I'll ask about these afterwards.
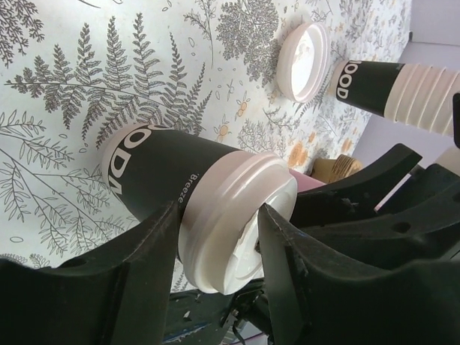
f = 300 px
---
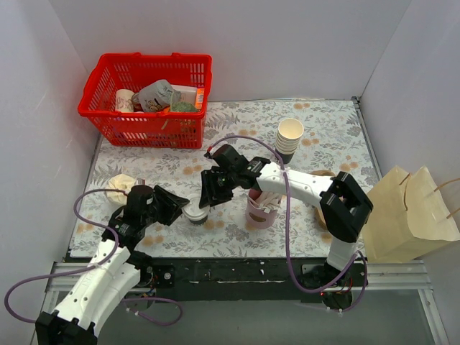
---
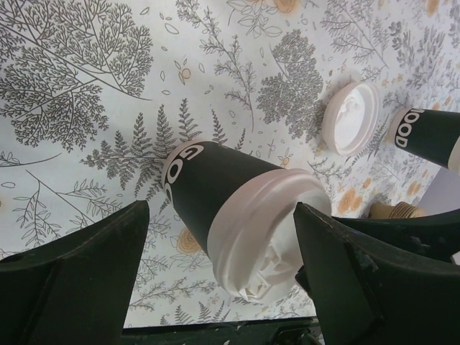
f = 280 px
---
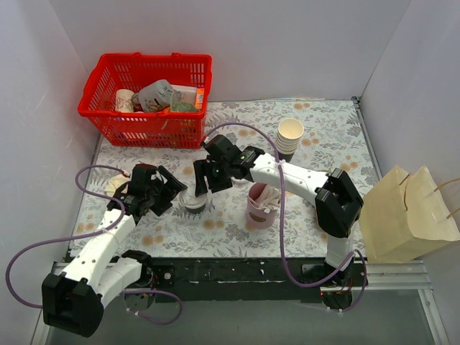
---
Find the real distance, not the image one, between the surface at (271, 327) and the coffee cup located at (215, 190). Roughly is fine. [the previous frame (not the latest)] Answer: 43 centimetres
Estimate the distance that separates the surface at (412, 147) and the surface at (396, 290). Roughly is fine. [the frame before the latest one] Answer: 45 centimetres
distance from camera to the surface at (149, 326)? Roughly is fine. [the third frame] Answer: 31 centimetres
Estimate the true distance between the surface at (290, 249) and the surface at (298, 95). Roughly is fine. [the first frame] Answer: 32 centimetres
